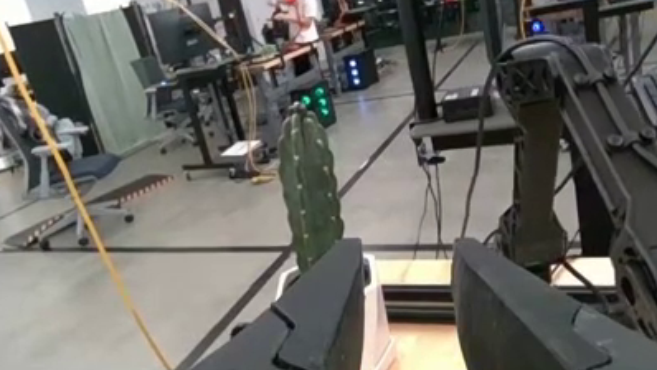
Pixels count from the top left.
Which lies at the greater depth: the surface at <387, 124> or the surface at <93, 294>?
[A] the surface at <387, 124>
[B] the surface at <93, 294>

A

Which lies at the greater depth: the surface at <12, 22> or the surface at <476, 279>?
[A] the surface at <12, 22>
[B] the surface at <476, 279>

A

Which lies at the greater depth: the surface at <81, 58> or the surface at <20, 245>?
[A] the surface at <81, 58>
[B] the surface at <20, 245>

A

